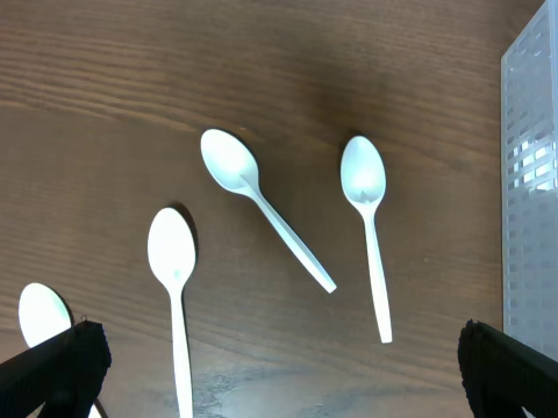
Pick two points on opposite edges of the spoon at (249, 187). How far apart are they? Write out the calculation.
Physical size ≈ 17.1 cm
Opposite edges: (205, 131), (332, 291)
Size in the image = √((332 - 205)² + (291 - 131)²) = 204 px
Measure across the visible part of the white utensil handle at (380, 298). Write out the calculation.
Physical size ≈ 10.2 cm
Opposite edges: (368, 217), (387, 343)
Size in the image = √((387 - 368)² + (343 - 217)²) = 127 px
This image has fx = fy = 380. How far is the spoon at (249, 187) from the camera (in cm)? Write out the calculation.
Depth = focal length × physical size / size in the image = 380 × 17.1 / 204 = 31.9 cm
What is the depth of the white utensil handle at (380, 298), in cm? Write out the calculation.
Depth = focal length × physical size / size in the image = 380 × 10.2 / 127 = 30.5 cm
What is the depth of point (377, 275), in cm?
30.9
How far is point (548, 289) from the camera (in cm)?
24.2
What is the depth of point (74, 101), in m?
0.347
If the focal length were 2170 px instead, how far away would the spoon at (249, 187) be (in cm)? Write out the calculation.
Depth = focal length × physical size / size in the image = 2170 × 17.1 / 204 = 181.9 cm
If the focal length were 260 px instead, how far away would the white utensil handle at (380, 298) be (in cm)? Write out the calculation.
Depth = focal length × physical size / size in the image = 260 × 10.2 / 127 = 20.9 cm
